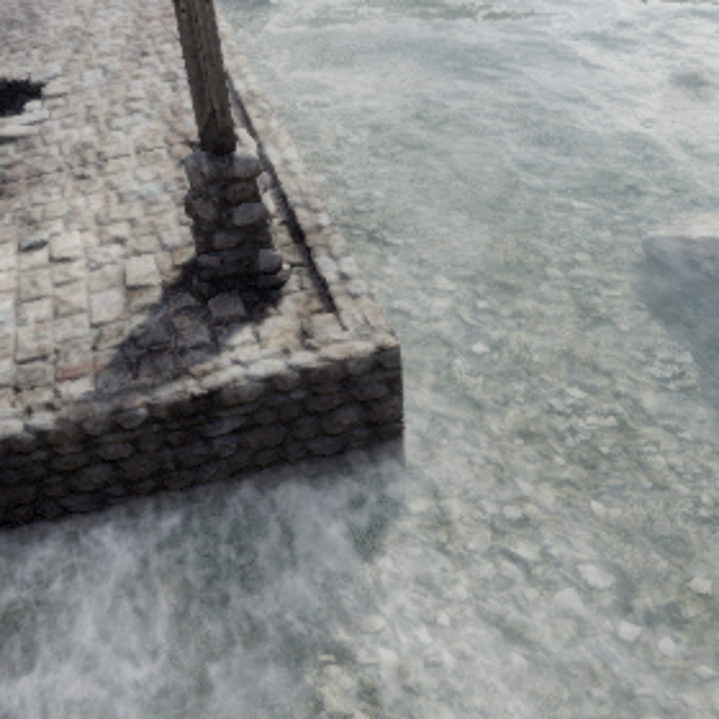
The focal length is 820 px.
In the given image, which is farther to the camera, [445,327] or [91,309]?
[445,327]

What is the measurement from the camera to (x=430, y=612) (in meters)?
6.80

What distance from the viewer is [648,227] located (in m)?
9.89

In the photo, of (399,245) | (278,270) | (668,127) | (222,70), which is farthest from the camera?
(668,127)

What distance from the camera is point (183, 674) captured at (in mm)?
6152

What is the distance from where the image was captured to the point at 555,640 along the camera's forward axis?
22.2ft

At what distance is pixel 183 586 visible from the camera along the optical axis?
6.67m

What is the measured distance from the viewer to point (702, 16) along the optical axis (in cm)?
1510

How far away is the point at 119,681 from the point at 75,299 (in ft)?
10.1

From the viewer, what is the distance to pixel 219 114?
237 inches

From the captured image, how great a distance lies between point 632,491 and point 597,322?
2.16 metres

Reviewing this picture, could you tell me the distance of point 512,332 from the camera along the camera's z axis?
30.0ft

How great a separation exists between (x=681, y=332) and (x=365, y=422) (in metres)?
4.09

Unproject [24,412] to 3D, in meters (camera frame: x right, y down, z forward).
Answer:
(-2.52, 0.40, 5.91)

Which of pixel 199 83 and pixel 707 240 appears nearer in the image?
pixel 199 83

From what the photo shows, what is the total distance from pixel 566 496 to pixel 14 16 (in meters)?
11.1

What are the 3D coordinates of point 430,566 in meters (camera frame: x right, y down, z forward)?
(0.48, 1.60, 7.08)

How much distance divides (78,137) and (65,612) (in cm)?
548

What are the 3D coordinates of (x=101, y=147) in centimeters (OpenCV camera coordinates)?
(-297, -245, 892)

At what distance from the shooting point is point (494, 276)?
980 cm

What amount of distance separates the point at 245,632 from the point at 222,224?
124 inches

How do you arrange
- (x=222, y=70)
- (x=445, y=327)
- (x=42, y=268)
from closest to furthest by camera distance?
(x=222, y=70), (x=42, y=268), (x=445, y=327)
